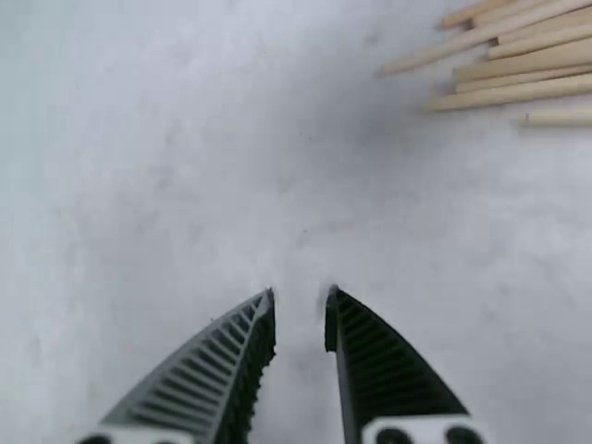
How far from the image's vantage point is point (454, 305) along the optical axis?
0.131m

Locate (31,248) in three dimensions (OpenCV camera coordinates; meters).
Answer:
(-0.120, 0.012, 0.191)

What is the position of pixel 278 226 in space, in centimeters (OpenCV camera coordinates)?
(-0.6, 0.1, 15.6)

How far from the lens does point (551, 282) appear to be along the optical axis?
12.5 centimetres

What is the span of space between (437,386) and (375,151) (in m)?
0.087

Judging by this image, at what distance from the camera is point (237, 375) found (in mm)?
92

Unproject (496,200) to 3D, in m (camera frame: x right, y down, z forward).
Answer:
(0.064, -0.007, 0.134)

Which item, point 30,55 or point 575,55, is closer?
point 575,55

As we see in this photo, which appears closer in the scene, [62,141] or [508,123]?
[508,123]

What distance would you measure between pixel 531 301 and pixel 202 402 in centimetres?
9.9

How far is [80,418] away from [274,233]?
0.106 m

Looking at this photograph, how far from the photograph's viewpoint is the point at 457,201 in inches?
5.42

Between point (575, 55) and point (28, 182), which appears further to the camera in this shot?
point (28, 182)

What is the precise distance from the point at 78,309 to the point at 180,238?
0.055 meters

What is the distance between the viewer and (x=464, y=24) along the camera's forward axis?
0.149m

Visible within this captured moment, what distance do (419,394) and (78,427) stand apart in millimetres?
143

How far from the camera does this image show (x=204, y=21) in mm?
188

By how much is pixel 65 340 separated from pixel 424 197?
0.505 ft

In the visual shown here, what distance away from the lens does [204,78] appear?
0.596ft

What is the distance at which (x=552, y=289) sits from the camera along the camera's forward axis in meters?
0.124

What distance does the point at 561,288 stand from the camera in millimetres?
124
